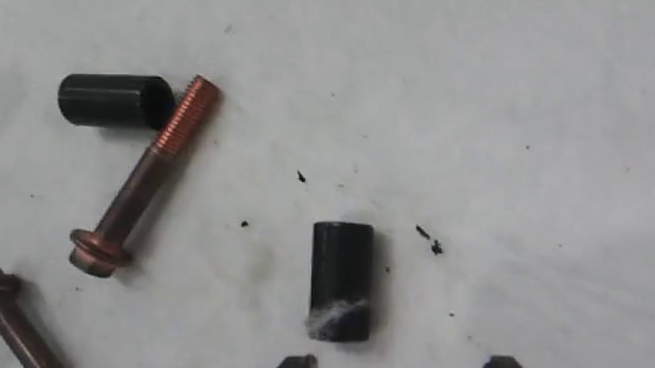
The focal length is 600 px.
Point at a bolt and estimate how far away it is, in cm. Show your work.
Position in the image: (98, 253)
Edge pixels: (83, 270), (219, 97)
Size in the image = sqrt((219 - 83)^2 + (270 - 97)^2) = 220 px
Real size: about 7.2 cm
Depth = focal length * real size / size in the image = 600 * 7.2 / 220 = 19.6 cm
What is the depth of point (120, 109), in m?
0.199
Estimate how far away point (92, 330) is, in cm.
20.9
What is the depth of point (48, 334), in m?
0.215
